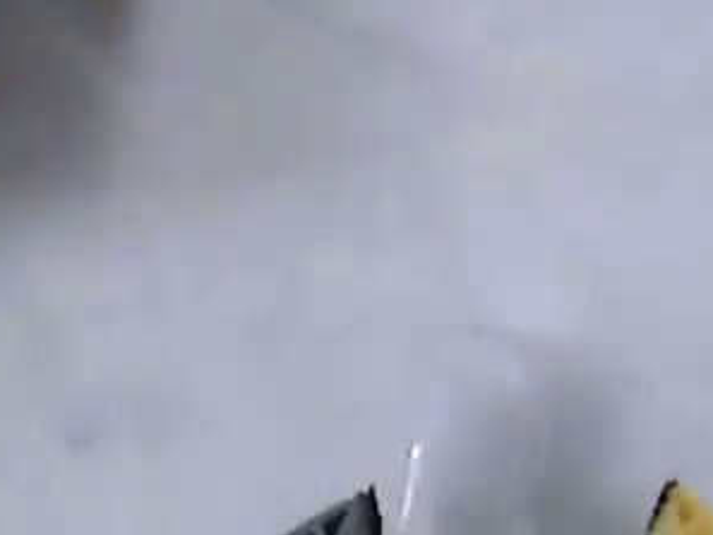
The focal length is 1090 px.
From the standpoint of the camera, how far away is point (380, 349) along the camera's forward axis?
0.145 meters

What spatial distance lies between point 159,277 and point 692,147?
0.072 m

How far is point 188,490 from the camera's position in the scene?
0.163 meters

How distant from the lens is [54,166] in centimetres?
15.0

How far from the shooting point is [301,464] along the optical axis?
155 mm

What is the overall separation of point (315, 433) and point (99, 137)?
0.049 meters

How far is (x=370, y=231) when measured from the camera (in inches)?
5.48

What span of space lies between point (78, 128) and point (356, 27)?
41 millimetres

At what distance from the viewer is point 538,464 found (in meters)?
0.143

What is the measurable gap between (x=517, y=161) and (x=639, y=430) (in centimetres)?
3.8

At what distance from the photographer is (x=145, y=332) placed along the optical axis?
155 millimetres

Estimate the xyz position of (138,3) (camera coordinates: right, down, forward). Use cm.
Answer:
(-2.6, -3.2, 13.9)

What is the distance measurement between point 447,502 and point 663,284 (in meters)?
0.044

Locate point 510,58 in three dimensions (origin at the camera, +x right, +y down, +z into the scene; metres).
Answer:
(0.018, -0.024, 0.126)

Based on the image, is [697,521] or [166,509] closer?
[697,521]

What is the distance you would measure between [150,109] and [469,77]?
4.2 cm

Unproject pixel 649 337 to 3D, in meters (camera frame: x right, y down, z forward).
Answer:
(0.036, 0.009, 0.132)

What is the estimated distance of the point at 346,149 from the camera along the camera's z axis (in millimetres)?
136

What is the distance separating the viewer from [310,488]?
0.156 m
